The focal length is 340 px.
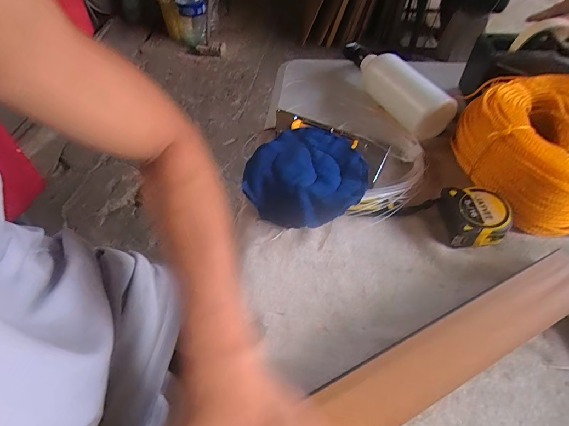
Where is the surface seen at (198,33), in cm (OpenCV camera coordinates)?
(-61.1, -127.9, 243.5)

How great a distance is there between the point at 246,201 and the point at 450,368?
0.890 feet

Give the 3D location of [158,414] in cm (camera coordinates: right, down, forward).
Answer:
(-11.4, 18.2, 30.9)

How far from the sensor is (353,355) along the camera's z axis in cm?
31.6

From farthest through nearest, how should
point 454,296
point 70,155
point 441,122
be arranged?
point 70,155
point 441,122
point 454,296

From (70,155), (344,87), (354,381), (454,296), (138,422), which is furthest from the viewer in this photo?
(70,155)

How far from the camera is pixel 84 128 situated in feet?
0.76

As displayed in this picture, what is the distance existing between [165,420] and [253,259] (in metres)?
0.17

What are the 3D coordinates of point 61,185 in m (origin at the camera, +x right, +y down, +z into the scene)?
(-1.049, -0.130, 1.605)

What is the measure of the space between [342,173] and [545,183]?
0.21 metres

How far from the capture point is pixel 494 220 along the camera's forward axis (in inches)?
14.55

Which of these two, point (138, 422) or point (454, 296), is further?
point (454, 296)

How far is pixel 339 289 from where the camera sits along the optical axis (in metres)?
0.36

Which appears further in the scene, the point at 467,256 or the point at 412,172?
the point at 412,172

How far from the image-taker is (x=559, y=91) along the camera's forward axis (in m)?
0.44

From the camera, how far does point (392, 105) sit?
0.53m

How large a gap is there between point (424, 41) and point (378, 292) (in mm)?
2192

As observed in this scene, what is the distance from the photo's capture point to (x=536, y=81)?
44.8cm

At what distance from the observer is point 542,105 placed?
440 mm

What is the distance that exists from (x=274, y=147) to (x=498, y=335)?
0.32m

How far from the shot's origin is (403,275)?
373 millimetres

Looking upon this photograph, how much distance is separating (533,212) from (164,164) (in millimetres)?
392

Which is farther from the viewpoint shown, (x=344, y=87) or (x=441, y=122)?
(x=344, y=87)
